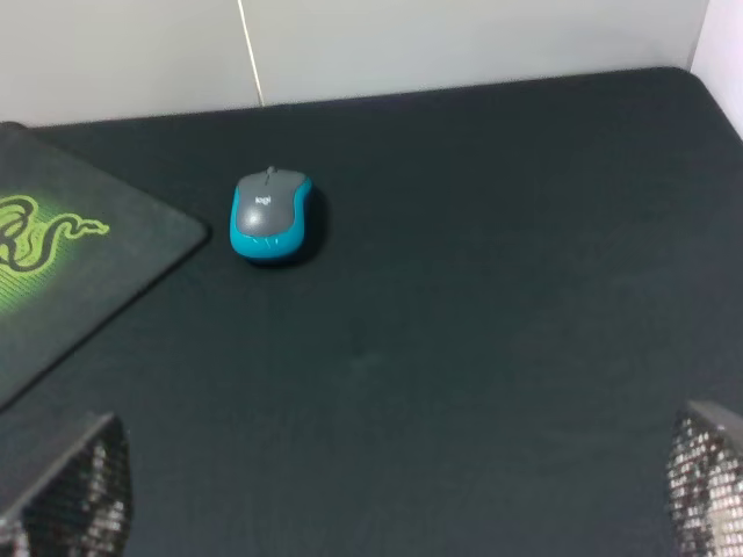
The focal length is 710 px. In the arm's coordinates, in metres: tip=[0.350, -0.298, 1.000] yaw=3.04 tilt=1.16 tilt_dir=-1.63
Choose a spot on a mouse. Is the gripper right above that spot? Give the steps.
Mouse: pixel (269, 214)
Going straight down, the gripper lands: below the picture
Gap right in the picture ≈ -0.084 m
Gap up in the picture ≈ 0.316 m
Picture right, in the arm's axes = (cos(yaw), sin(yaw)) = (cos(3.04), sin(3.04)) = (-0.995, 0.101)
Picture up, in the arm's axes = (-sin(yaw), cos(yaw)) = (-0.101, -0.995)
Move = gap right × picture right + gap up × picture up = -0.084 × (-0.995, 0.101) + 0.316 × (-0.101, -0.995) = (0.052, -0.323) m
Target = tip + move = (0.350, -0.298) + (0.052, -0.323) = (0.402, -0.621) m
Distance to move = √(0.052² + (-0.323)²) = 0.327 m
Lined up (within 0.02 m)? 0.327 ≥ 0.02, so no
